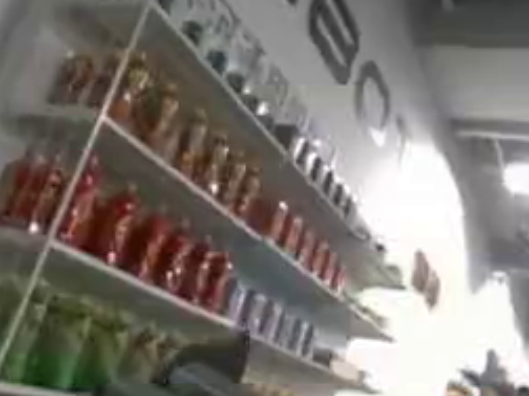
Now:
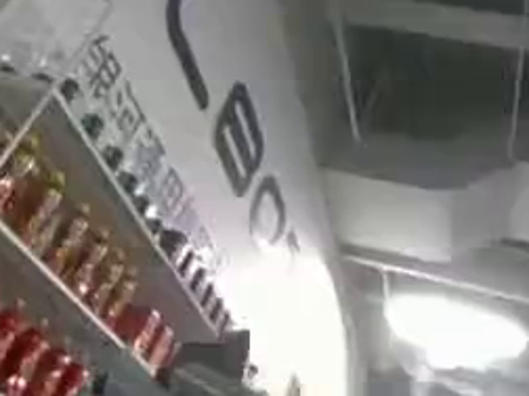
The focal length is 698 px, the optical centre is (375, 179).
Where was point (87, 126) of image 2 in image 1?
[188, 34]
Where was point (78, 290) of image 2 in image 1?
[210, 190]
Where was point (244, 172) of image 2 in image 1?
[343, 61]
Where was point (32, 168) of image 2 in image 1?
[147, 81]
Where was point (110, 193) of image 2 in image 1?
[222, 96]
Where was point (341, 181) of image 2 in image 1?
[440, 56]
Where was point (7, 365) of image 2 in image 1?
[161, 264]
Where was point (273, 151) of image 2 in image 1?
[369, 35]
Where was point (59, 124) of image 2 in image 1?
[163, 36]
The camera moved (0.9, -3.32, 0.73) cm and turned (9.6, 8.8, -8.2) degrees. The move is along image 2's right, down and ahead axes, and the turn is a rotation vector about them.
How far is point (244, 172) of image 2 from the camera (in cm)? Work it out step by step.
Match in image 1: (343, 61)
Lens distortion: small
With the camera's turn undone = (343, 61) rotated by (-9.6, -8.8, 8.2) degrees = (244, 167)
Shift in y = 167 - 172 = -5 px, too small to triangulate
Estimated depth ≈ 352.6 cm
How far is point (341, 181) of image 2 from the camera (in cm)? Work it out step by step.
Match in image 1: (440, 56)
Lens distortion: small
With the camera's turn undone = (440, 56) rotated by (-9.6, -8.8, 8.2) degrees = (341, 177)
Shift in y = 177 - 181 = -4 px, too small to triangulate
Estimated depth ≈ 447.2 cm
